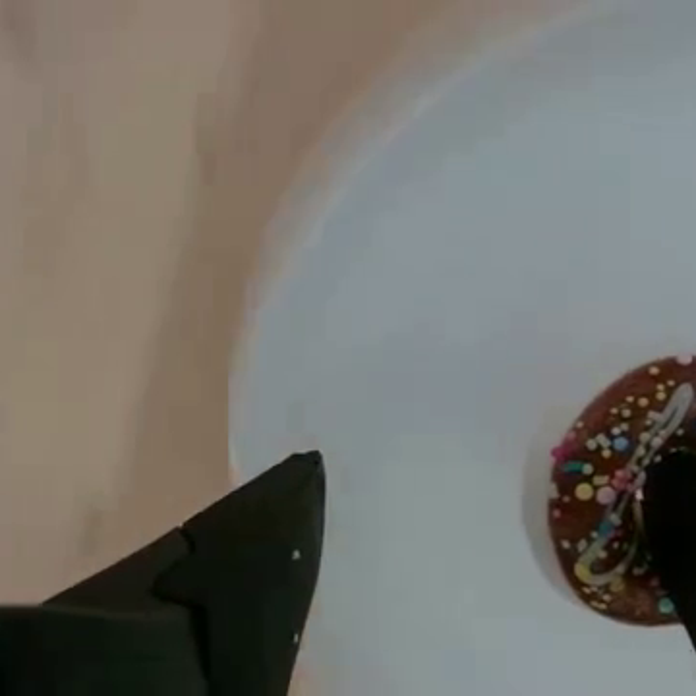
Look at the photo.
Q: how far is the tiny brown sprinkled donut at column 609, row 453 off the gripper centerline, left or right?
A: Right: 21 millimetres.
